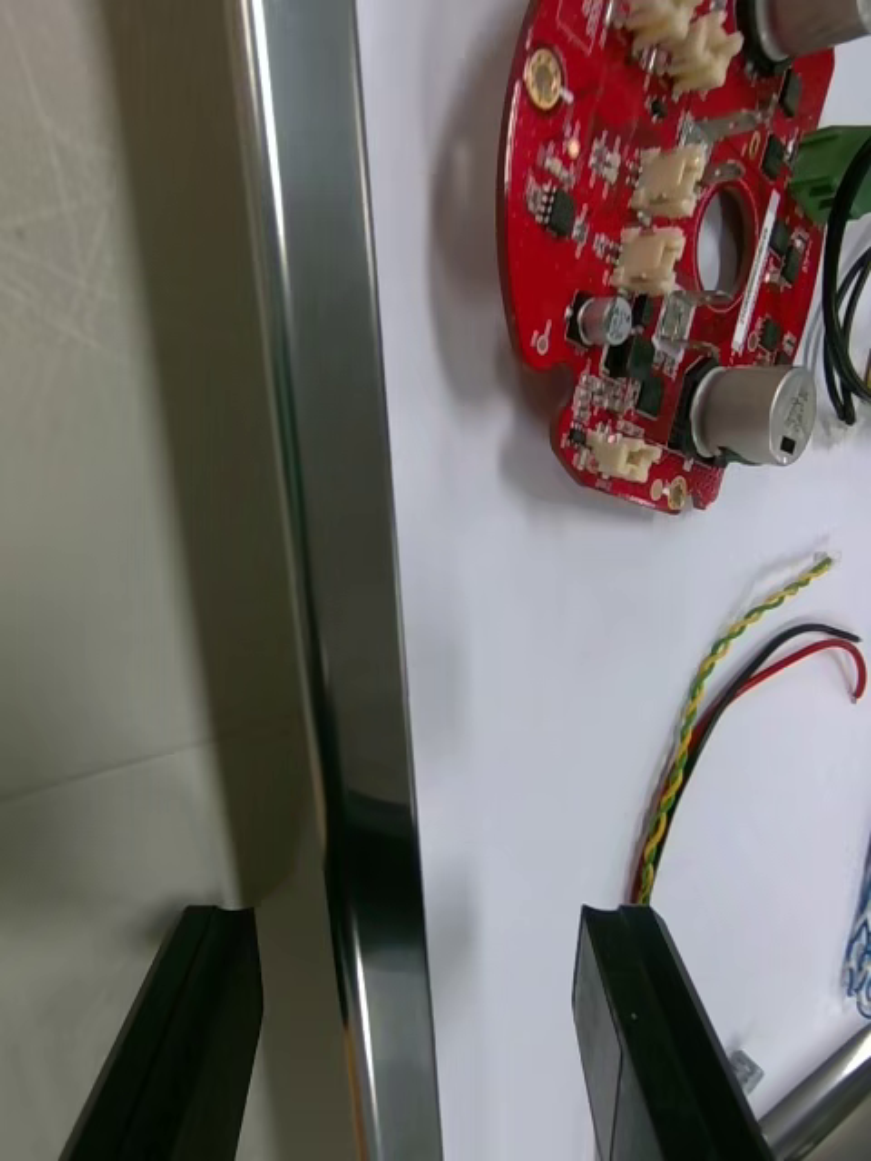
<question>Which of the silvery cylindrical component at (779, 418) or the silver cylinder at (597, 320) could be photographed in full against the smaller backdrop?</question>
<answer>the silver cylinder</answer>
<question>Dragging a cursor across the photo from the left edge to the right edge, which would it pass first, the silver cylinder at (597, 320) or the silvery cylindrical component at (779, 418)?</question>
<answer>the silver cylinder</answer>
<question>If the silvery cylindrical component at (779, 418) tows the silver cylinder at (597, 320) behind it, which way is the pair heading in the image, right or left?</question>
<answer>right</answer>
